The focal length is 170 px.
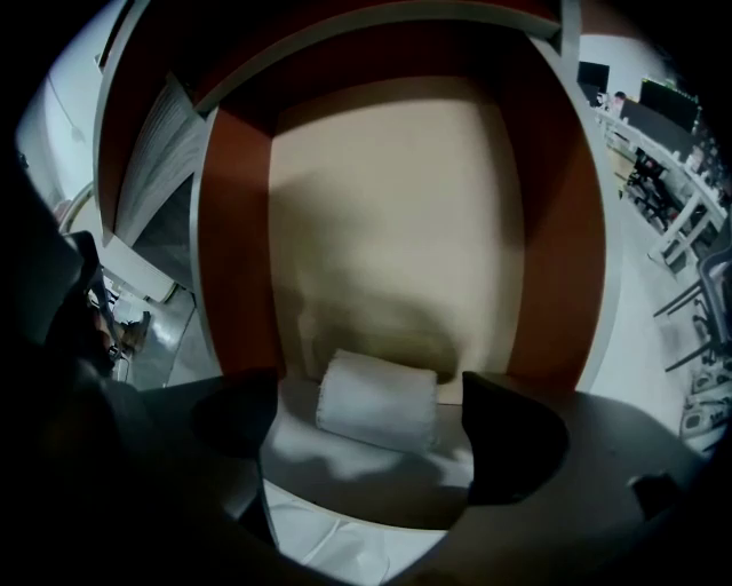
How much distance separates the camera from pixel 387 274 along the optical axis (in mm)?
103

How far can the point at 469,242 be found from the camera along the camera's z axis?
0.287 ft

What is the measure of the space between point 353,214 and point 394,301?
0.06 m

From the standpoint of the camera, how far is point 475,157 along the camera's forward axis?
0.256 ft

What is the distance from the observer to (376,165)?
0.10 m

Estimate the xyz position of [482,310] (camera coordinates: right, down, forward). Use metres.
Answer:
(0.069, 0.014, 0.091)

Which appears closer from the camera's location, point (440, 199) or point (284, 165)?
point (440, 199)

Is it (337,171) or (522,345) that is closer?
(522,345)

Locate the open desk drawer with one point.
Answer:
(236,263)

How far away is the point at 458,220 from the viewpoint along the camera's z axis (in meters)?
0.09

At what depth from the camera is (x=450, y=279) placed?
9.4 centimetres

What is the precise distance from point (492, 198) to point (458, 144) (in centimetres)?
4.0

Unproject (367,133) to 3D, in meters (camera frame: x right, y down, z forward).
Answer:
(0.001, -0.103, 0.093)

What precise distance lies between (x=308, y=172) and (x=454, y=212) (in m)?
0.10

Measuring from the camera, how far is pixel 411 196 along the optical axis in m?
0.09

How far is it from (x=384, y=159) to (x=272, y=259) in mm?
110

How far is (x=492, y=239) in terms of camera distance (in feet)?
0.27
